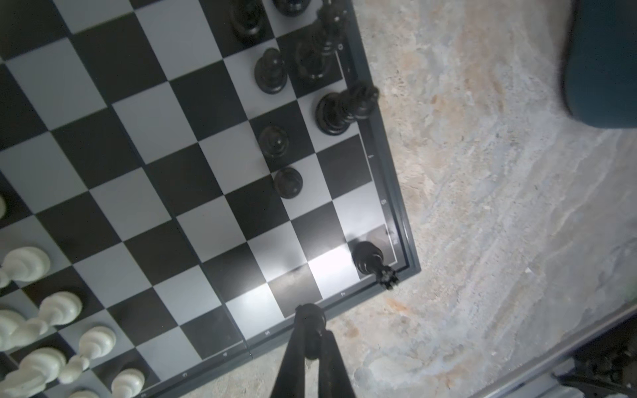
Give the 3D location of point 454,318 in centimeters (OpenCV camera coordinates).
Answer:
(13.3, 9.0, 20.0)

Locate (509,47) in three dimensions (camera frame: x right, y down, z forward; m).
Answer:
(0.140, -0.106, 0.154)

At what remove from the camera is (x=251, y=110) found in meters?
0.114

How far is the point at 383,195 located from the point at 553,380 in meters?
0.299

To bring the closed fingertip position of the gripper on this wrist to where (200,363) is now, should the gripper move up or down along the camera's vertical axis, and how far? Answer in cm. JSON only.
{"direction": "down", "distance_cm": 3.8}

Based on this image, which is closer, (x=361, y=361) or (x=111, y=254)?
(x=111, y=254)

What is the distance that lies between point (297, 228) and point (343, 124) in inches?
2.35

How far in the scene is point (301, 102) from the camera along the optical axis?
118 mm

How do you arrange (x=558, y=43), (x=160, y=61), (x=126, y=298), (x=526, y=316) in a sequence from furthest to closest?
1. (x=526, y=316)
2. (x=558, y=43)
3. (x=126, y=298)
4. (x=160, y=61)

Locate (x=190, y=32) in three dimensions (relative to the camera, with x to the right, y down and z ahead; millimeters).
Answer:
(-54, -78, 102)

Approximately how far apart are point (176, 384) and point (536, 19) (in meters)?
0.329

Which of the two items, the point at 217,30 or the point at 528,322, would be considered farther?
the point at 528,322

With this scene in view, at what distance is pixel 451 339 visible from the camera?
204 millimetres

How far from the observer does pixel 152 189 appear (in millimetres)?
113

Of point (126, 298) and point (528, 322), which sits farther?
point (528, 322)

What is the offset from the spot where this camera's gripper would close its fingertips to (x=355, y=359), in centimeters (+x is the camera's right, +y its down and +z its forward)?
(4.2, 6.6, 9.5)

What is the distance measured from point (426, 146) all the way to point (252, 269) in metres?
0.142

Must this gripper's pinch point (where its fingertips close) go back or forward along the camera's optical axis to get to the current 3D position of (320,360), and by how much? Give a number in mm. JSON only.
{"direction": "back", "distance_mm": 21}

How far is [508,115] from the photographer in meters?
0.165

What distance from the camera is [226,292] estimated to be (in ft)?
0.435

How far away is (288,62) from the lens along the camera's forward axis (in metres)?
0.113

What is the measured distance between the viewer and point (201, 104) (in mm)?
109

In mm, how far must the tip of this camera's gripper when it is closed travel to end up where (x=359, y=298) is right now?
66

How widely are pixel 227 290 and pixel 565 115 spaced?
0.906 feet

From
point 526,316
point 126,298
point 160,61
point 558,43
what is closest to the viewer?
point 160,61

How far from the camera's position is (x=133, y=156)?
10.9 centimetres

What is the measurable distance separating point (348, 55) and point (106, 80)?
116mm
